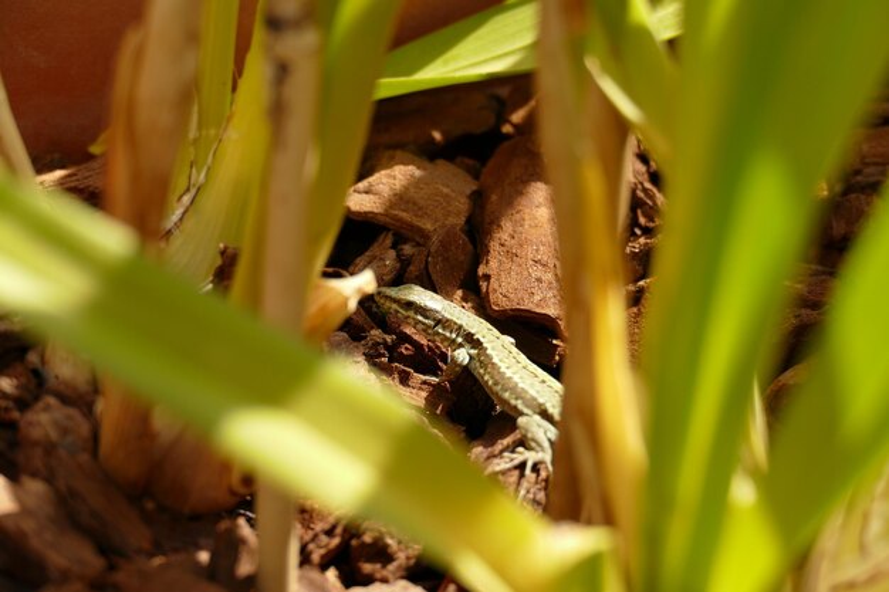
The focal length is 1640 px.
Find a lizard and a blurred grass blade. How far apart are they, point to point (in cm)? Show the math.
Lizard: at (486, 368), depth ~ 42.4 cm
Blurred grass blade: at (223, 182), depth ~ 34.0 cm
Offset across the image ~ 7.1 cm
Depth offset = 42.4 - 34.0 = 8.4 cm
Straight-line distance = sqrt(offset across the image**2 + depth offset**2) = sqrt(7.1**2 + 8.4**2) = 11.0 cm
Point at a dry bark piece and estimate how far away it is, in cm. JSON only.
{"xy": [519, 237], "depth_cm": 43.6}
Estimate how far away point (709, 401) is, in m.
0.264
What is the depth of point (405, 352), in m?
0.431
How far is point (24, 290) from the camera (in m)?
0.236
